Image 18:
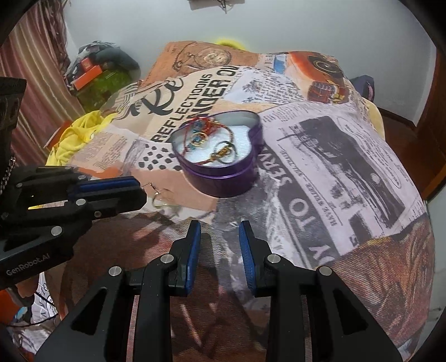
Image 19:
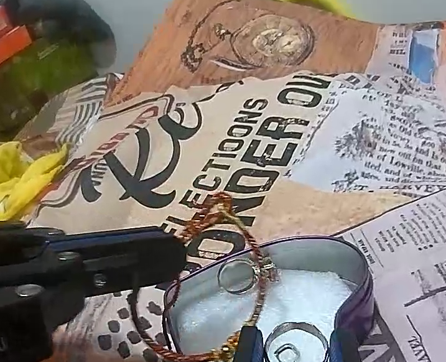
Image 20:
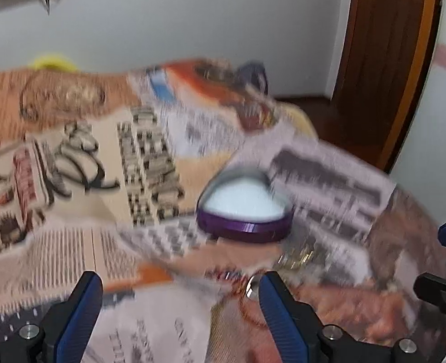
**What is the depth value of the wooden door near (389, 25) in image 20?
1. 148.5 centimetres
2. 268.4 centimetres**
1.

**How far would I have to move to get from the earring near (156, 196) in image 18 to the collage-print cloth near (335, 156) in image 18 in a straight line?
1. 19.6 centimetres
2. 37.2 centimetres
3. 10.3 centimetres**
1.

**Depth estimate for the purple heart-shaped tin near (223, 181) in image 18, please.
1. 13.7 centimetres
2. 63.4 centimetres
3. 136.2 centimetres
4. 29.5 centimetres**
1.

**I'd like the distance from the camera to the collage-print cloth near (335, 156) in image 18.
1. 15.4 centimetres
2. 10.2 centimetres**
1.

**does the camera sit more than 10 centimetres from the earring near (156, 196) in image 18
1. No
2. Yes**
2.

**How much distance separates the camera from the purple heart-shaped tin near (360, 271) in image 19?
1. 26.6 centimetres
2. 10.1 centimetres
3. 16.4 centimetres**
3.

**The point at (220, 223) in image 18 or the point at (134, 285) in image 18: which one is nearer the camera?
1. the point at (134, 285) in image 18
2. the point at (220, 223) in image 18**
1.

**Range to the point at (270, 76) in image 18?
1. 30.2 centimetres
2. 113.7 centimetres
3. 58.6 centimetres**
1.

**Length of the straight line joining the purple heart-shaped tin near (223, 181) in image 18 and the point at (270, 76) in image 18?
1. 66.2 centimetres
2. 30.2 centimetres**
2.

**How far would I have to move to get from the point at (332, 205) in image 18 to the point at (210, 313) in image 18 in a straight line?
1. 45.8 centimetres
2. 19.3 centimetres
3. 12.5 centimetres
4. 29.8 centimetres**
3.

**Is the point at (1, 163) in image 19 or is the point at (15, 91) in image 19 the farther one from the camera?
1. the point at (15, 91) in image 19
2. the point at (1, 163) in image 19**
1.

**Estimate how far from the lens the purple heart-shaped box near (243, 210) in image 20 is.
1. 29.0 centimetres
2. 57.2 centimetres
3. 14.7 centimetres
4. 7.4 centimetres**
1.

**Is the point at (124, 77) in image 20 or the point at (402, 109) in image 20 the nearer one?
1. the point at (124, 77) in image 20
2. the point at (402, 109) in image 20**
1.

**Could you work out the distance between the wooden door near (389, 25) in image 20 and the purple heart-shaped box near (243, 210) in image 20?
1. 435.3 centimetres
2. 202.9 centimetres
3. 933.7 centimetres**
2.

